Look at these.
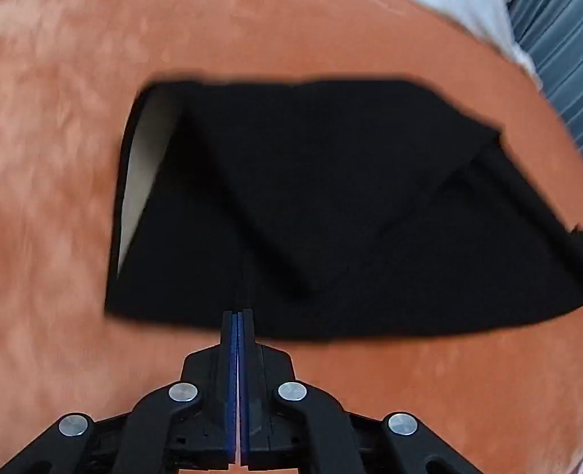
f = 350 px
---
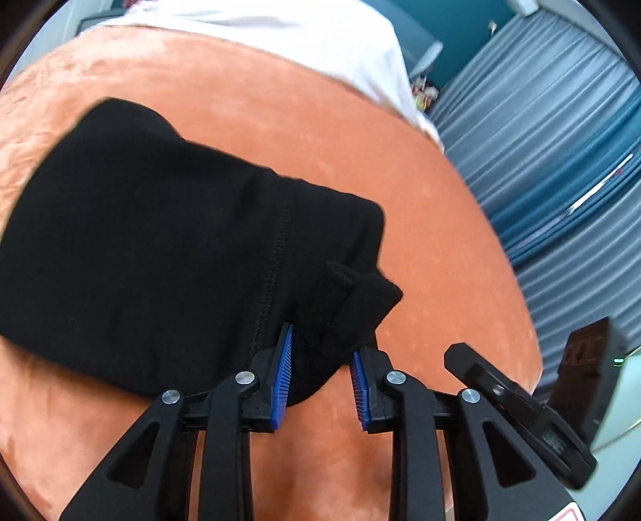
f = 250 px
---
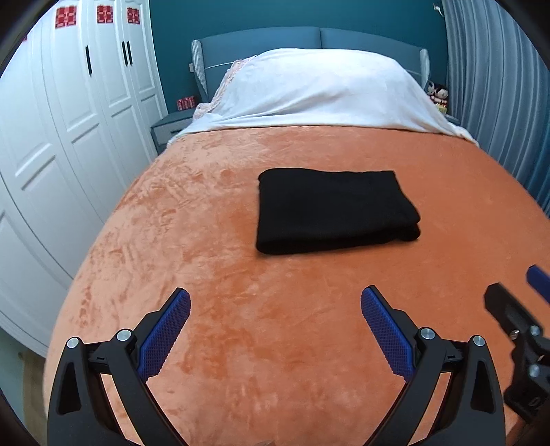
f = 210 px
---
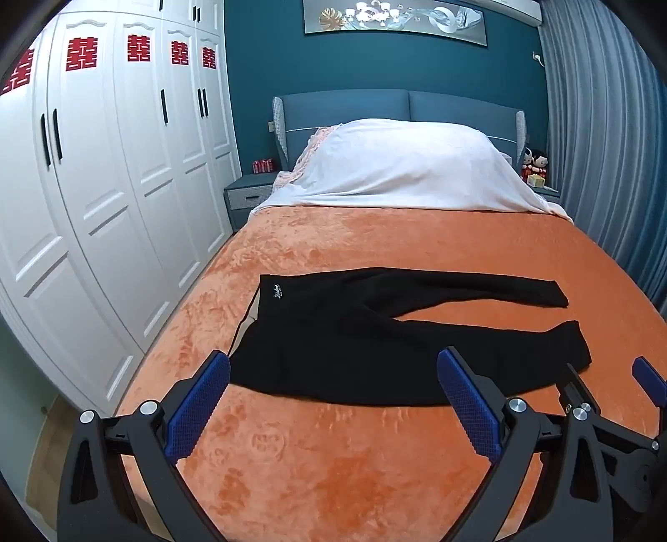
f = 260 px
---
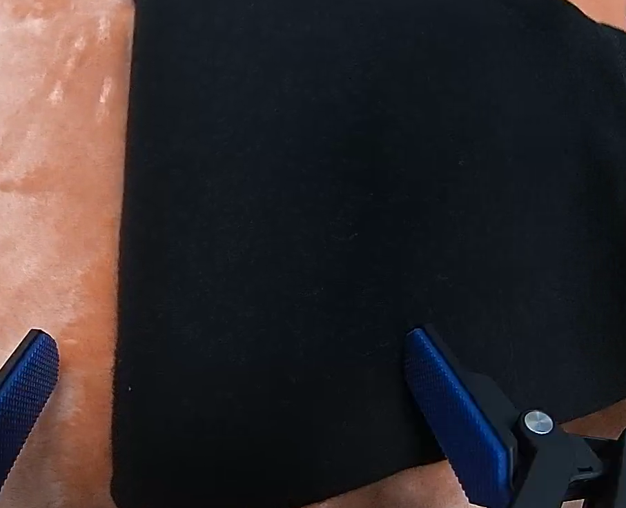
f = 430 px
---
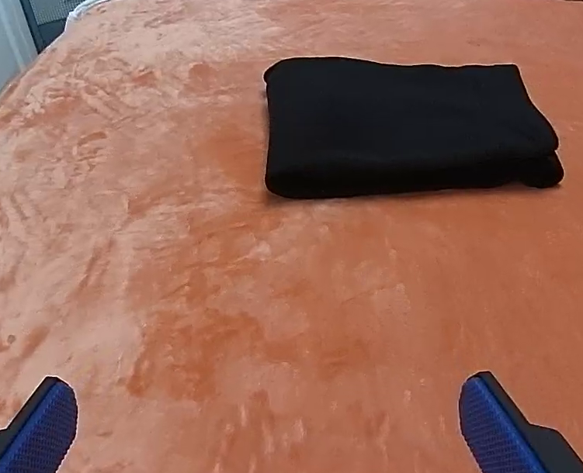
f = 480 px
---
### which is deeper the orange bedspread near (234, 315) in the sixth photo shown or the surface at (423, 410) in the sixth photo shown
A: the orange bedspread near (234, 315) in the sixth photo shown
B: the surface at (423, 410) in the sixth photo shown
A: the orange bedspread near (234, 315) in the sixth photo shown

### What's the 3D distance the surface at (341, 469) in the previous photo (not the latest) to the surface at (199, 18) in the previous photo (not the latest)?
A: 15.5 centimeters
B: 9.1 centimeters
A: 15.5 centimeters

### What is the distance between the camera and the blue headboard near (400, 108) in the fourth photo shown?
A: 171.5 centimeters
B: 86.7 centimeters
A: 171.5 centimeters

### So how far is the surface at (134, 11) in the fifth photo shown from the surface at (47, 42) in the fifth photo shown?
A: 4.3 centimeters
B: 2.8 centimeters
A: 4.3 centimeters

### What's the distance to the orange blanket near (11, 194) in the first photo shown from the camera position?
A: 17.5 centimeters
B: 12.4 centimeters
A: 17.5 centimeters

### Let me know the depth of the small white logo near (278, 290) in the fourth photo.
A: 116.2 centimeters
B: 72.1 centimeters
B: 72.1 centimeters

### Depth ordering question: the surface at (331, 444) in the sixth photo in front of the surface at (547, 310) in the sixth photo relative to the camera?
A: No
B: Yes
B: Yes

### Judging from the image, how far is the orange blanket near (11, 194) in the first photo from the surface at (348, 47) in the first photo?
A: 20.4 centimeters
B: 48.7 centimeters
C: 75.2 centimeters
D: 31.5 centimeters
B: 48.7 centimeters

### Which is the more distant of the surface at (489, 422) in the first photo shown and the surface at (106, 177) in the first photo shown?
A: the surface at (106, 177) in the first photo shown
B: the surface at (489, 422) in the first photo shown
B: the surface at (489, 422) in the first photo shown

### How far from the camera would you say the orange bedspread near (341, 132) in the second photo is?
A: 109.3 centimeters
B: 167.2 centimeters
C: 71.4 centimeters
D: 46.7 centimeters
D: 46.7 centimeters

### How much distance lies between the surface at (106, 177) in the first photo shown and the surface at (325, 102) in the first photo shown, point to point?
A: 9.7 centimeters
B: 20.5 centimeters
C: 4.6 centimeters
B: 20.5 centimeters

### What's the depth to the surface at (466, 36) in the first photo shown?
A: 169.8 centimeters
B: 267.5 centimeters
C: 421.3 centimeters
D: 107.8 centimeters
D: 107.8 centimeters

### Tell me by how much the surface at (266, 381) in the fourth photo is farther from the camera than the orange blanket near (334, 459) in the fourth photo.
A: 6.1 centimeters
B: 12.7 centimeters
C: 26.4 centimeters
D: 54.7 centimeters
B: 12.7 centimeters

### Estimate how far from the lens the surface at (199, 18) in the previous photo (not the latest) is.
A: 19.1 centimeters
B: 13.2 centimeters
B: 13.2 centimeters

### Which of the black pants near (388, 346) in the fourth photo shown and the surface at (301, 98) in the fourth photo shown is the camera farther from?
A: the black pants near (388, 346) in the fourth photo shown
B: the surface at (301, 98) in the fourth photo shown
B: the surface at (301, 98) in the fourth photo shown

